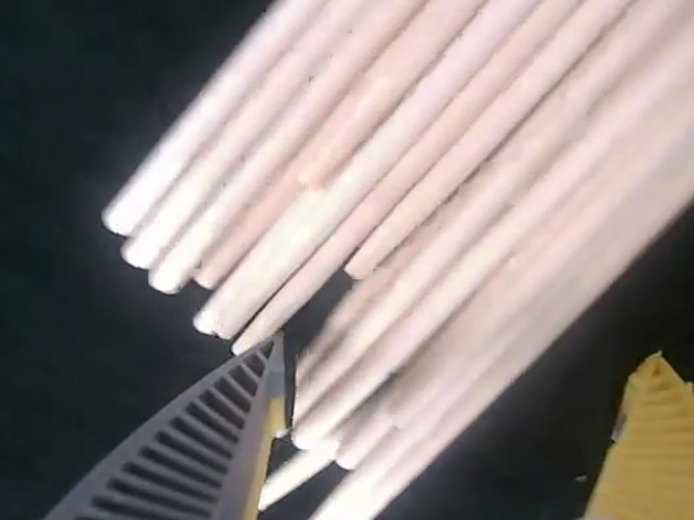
Depth of the wooden chopsticks located at (482, 189) from the viewer? Roughly is fine. Answer: about 4 in
What's the straight distance from the wooden chopsticks located at (482, 189) over to point (355, 225)? Roughly is fine. Answer: about 1 in
Which lies at a shorter distance from the camera: point (355, 225) or point (6, 484)? Answer: point (355, 225)
depth from camera for point (173, 348)
Roughly is fine. Answer: about 5 in
How far does point (131, 264) lie from the point of view of this shot? Roughly is fine. Answer: about 5 in
Which is farther away in this picture, point (154, 280) or point (371, 14)? Answer: point (154, 280)
Depth reading at point (63, 42)? Roughly is fine. Answer: about 4 in
